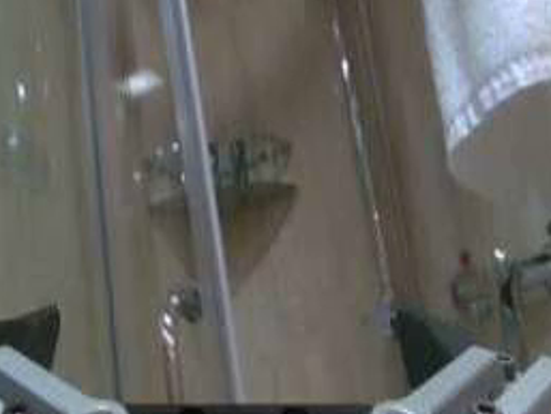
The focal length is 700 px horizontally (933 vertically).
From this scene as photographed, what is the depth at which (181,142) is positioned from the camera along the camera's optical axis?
573 millimetres

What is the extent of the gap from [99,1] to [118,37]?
33 mm

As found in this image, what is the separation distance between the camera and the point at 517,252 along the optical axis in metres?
1.246

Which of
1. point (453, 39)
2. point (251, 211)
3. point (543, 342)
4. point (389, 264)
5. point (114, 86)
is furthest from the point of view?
point (251, 211)

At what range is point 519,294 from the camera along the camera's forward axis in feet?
3.994

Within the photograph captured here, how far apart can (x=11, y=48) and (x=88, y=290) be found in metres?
0.218

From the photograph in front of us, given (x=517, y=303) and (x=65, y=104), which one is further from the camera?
(x=517, y=303)

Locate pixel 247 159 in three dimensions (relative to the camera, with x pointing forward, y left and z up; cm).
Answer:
(146.7, 6.4, 7.8)

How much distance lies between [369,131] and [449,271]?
0.806 feet

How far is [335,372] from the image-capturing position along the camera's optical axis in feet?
4.537

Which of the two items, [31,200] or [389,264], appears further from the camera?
[389,264]

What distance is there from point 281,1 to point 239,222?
371 millimetres

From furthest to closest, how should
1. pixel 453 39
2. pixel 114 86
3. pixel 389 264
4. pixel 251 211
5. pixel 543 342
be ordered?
pixel 251 211
pixel 389 264
pixel 543 342
pixel 114 86
pixel 453 39

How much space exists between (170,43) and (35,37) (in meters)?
0.156

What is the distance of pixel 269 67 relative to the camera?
4.939ft

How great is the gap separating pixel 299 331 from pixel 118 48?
0.906 meters

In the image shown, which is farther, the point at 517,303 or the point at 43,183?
the point at 517,303

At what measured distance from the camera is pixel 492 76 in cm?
47.8

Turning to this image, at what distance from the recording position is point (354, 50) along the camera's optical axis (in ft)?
4.619

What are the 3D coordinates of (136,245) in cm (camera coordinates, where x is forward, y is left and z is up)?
(56.6, 11.6, -2.3)

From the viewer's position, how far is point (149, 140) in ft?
1.897

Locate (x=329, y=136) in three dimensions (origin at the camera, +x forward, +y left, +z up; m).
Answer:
(1.438, -0.103, 0.112)

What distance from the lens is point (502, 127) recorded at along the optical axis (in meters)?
0.498
